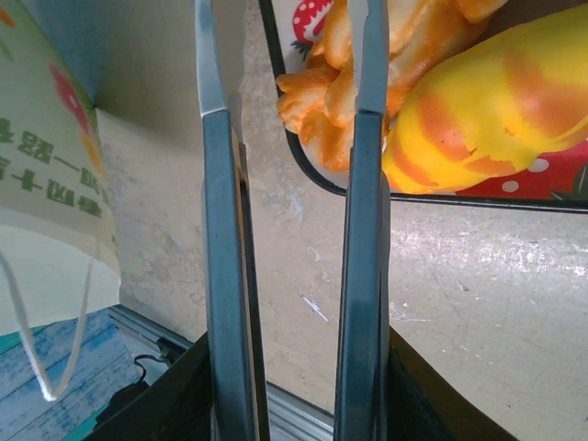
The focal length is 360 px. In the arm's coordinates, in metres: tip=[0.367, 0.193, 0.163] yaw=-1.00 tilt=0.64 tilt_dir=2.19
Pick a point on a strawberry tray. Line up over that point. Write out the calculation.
Strawberry tray: pixel (554, 184)
Where the gripper would land: (438, 194)
Error right in the picture: about 0.044 m
Error up in the picture: about 0.004 m
Picture right, in the arm's axes = (cos(yaw), sin(yaw)) = (cos(-1.00), sin(-1.00)) = (0.540, -0.841)
Picture up, in the arm's axes = (-sin(yaw), cos(yaw)) = (0.841, 0.540)
Move = error right * picture right + error up * picture up = 0.044 * (0.540, -0.841) + 0.004 * (0.841, 0.540) = (0.027, -0.035) m
Goal = tip + move = (0.367, 0.193) + (0.027, -0.035) = (0.394, 0.158) m
Distance to move = sqrt(0.027^2 + (-0.035)^2) = 0.044 m
Lined up before the move (within 0.02 m)? 0.044 >= 0.02, so no
